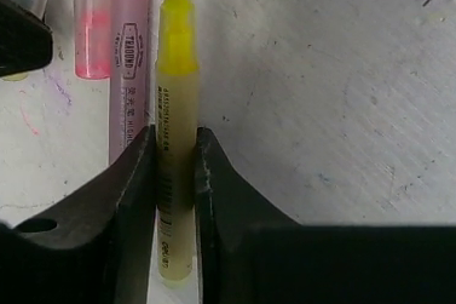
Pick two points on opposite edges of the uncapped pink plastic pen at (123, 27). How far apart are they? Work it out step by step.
Physical span ≈ 1.0 cm
Opposite edges: (111, 27), (146, 27)
Apparent span = 146 - 111 = 35 px
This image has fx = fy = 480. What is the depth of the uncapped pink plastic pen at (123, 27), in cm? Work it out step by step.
Depth = focal length · physical span / apparent span = 480 · 1.0 / 35 = 13.7 cm
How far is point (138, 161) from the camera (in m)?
0.112
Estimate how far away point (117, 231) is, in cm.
7.4
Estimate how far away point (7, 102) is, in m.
0.178
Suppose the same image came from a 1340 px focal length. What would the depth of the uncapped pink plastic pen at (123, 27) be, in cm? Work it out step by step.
Depth = focal length · physical span / apparent span = 1340 · 1.0 / 35 = 38.3 cm
